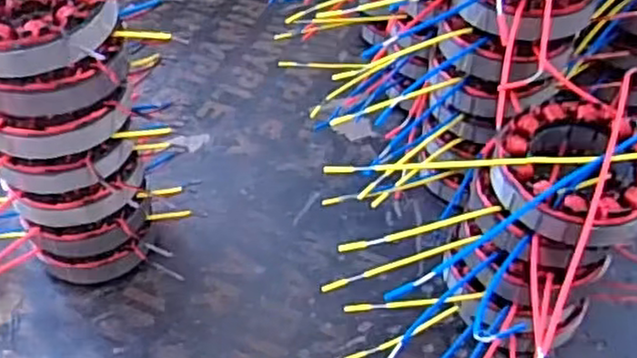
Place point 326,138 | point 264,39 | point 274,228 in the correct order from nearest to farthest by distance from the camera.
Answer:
1. point 274,228
2. point 326,138
3. point 264,39

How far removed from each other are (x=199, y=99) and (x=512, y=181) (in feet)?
1.133

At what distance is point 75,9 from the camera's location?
0.337 metres

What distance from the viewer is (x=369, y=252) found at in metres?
0.528

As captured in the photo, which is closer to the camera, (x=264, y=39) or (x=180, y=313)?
(x=180, y=313)

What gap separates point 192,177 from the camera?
55.9 cm

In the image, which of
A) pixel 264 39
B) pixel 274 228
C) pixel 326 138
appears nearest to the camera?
pixel 274 228

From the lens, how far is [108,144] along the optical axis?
0.418 m

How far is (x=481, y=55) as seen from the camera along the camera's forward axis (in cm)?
44.7

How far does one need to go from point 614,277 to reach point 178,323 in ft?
1.029

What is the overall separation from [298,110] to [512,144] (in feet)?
0.896

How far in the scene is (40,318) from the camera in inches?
18.81

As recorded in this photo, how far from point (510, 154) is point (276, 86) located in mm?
316

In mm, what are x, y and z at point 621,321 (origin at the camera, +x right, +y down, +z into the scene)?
(210, 98, 489)

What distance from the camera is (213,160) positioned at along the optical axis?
22.78 inches

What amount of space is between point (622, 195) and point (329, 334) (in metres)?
0.212

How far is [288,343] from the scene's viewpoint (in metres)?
0.474

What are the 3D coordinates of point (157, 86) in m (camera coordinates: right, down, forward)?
(-0.147, -0.085, 0.641)

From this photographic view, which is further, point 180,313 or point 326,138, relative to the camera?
point 326,138

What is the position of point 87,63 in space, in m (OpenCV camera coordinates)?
(-0.119, -0.060, 0.362)

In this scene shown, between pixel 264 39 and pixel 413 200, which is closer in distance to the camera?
pixel 413 200

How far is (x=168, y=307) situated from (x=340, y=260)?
0.129 meters

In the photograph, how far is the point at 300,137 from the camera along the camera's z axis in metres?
0.606
